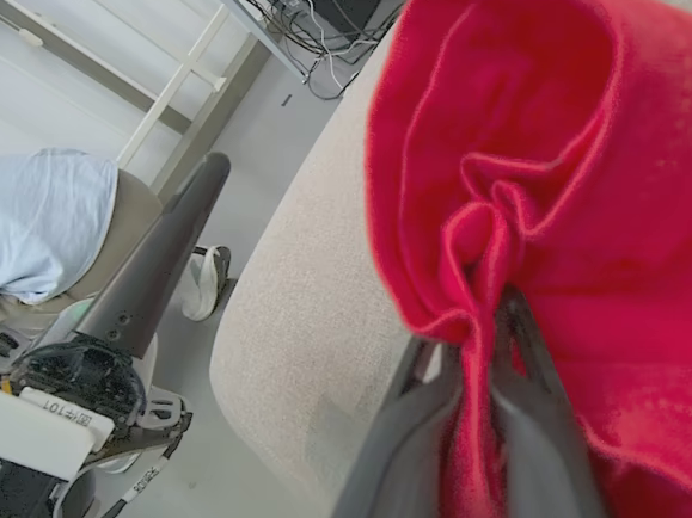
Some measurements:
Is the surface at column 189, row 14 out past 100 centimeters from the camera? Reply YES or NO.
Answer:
YES.
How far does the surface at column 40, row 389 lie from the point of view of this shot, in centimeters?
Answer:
20.8 centimeters.
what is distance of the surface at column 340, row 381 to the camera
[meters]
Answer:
0.351 meters.
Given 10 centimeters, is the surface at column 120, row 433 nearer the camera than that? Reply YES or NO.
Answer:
NO.
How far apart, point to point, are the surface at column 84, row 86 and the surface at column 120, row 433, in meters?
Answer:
2.456 meters.
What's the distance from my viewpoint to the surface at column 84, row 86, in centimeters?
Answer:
239.3 centimeters.
